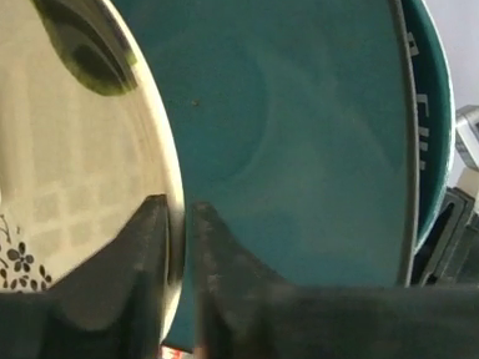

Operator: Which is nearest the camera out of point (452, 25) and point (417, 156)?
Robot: Point (417, 156)
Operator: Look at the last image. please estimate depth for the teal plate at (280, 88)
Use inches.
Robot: 8.0in
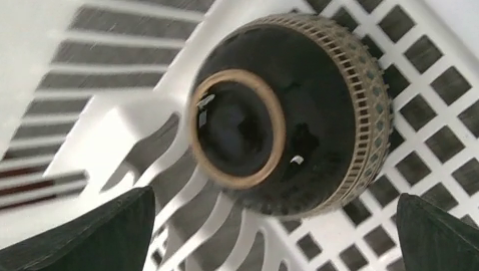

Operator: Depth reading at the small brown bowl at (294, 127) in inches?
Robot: 7.3in
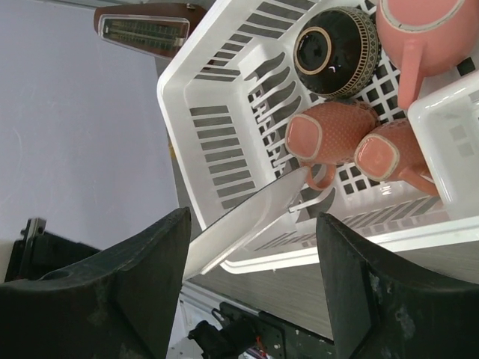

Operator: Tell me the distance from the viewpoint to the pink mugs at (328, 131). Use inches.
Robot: 13.3in
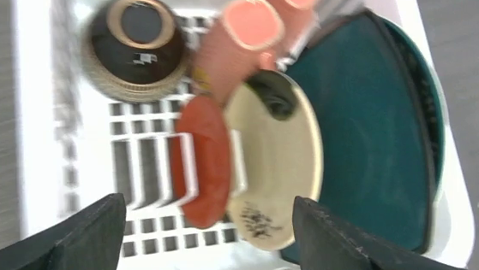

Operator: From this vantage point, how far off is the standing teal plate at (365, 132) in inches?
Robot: 10.8in
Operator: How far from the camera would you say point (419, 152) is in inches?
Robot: 9.1in
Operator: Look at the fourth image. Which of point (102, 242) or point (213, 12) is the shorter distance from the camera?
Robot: Point (102, 242)
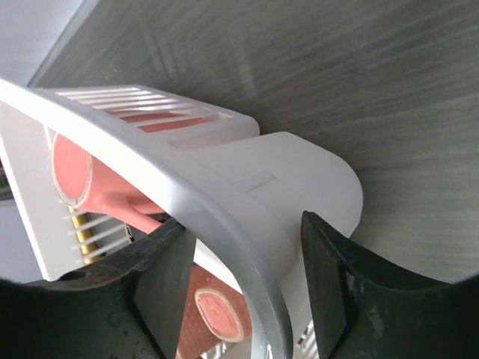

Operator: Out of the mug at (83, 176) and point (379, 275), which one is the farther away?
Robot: The mug at (83, 176)
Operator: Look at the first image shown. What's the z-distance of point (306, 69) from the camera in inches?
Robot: 7.7in
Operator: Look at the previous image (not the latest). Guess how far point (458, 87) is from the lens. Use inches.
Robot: 20.9in
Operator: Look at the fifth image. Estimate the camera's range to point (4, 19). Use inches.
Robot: 15.7in
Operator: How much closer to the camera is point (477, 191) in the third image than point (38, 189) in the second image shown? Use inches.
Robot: 1.6in
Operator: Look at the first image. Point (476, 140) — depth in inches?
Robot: 14.8in
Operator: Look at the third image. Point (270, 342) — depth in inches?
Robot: 25.3in
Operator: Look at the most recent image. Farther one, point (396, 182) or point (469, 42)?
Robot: Point (396, 182)
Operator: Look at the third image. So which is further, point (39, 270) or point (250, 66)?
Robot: Point (250, 66)
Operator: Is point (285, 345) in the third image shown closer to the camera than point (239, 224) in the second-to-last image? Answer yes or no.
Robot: No
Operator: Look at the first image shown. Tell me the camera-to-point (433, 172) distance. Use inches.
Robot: 7.7in
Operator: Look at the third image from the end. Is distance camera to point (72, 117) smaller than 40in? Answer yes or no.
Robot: Yes
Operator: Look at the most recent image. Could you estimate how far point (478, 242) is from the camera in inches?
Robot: 7.3in
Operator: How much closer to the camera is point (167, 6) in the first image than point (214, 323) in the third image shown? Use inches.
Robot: 23.7in
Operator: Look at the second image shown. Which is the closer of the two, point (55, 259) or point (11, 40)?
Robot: Point (55, 259)
